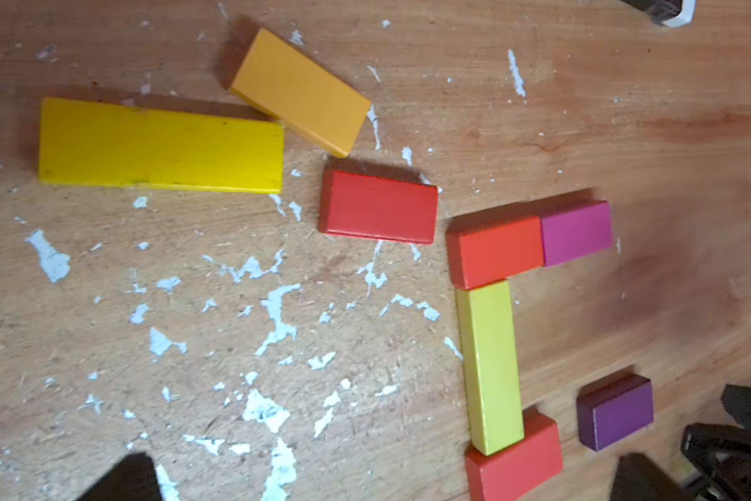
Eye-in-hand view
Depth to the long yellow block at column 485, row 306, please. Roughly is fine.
27cm

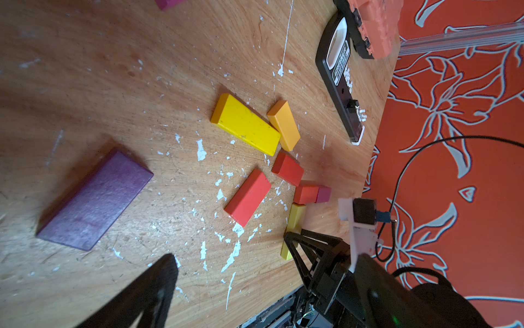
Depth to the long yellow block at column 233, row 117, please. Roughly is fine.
18cm

